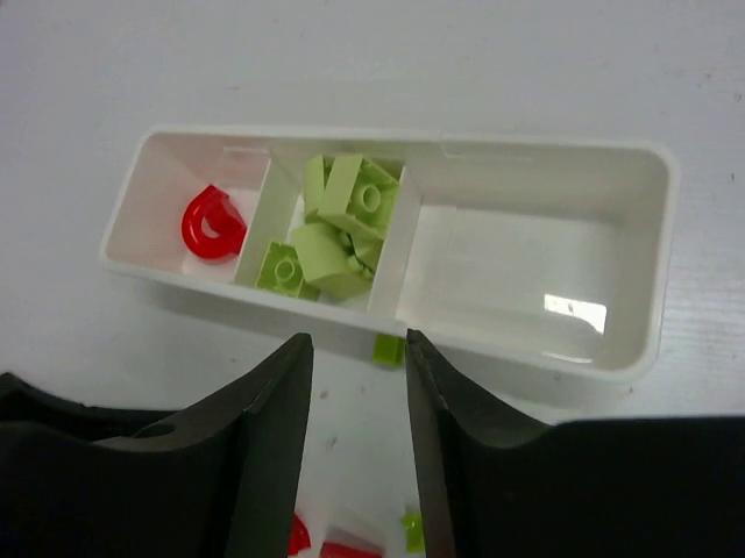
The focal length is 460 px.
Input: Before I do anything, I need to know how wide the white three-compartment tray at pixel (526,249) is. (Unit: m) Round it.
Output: 0.10
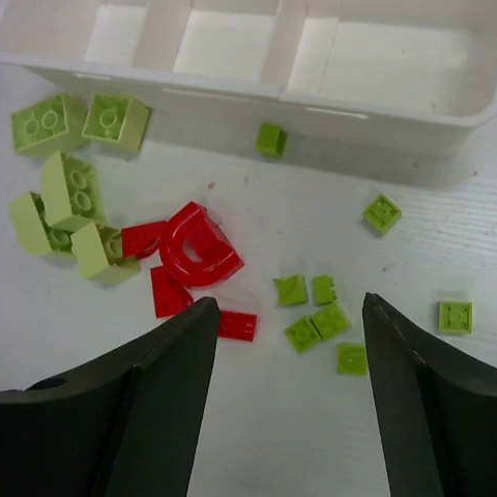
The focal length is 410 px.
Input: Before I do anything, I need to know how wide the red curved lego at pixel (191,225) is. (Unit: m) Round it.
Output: 0.04
